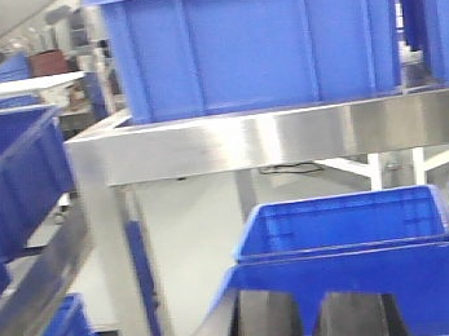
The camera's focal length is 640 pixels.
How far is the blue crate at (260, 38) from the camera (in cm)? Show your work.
True span ≈ 31.0 cm
Opposite edges: (118, 62), (394, 17)
Apparent span = sqrt((394 - 118)^2 + (62 - 17)^2) = 280 px
Distance = focal length * true span / apparent span = 640 * 31.0 / 280 = 70.9 cm
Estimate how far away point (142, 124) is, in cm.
75.3
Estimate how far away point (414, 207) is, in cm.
145.8
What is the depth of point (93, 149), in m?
0.723
